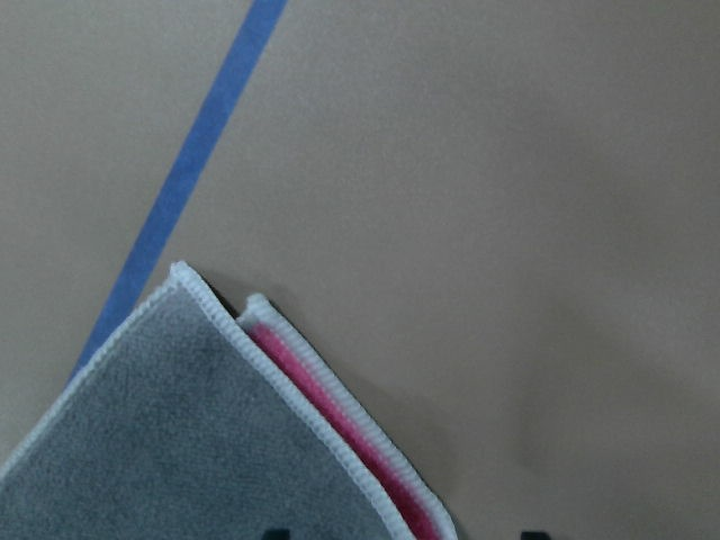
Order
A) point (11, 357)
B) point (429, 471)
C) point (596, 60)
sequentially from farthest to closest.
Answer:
1. point (11, 357)
2. point (429, 471)
3. point (596, 60)

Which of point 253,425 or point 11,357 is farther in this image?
point 11,357

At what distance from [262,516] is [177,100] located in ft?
0.469

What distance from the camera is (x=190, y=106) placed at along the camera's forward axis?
17.2 cm

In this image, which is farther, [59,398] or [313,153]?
[59,398]

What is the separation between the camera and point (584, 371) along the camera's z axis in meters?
0.158

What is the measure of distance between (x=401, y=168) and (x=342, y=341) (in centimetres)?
5.9

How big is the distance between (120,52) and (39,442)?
14.3 cm

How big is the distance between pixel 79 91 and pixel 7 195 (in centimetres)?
4.8

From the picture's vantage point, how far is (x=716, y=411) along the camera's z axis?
0.497 feet

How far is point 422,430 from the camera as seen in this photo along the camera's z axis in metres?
0.169

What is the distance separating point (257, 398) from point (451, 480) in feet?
0.226

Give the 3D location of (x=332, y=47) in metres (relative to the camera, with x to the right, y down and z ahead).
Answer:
(-0.009, -0.069, 0.161)

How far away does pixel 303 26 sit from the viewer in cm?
16.2

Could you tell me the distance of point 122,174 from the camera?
0.588 ft

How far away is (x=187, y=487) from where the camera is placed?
178mm

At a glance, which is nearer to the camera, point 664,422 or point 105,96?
point 664,422

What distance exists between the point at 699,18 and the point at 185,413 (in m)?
0.197

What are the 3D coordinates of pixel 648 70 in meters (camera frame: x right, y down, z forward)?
(0.081, -0.056, 0.146)

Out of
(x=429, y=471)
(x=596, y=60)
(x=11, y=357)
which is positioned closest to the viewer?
(x=596, y=60)

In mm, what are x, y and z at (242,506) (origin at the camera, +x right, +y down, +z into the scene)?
(-40, 81, 176)

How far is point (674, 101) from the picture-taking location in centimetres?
14.6

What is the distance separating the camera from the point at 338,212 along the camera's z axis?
166mm
